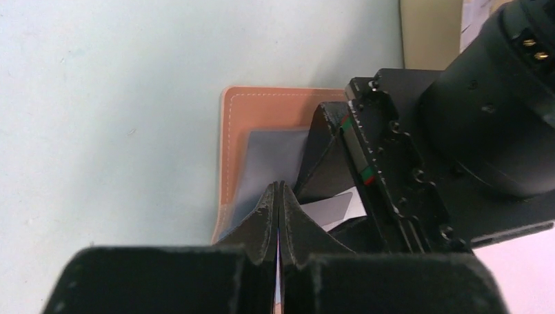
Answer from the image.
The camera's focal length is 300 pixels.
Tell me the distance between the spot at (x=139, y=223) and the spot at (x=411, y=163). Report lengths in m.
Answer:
Around 0.120 m
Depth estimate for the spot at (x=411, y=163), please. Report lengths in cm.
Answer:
Around 11.0 cm
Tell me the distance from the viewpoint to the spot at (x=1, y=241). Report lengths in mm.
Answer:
Around 106 mm
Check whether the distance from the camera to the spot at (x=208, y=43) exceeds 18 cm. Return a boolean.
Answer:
False
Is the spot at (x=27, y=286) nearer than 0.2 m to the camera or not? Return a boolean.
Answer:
True
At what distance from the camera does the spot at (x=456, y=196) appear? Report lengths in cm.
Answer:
Around 10.2 cm
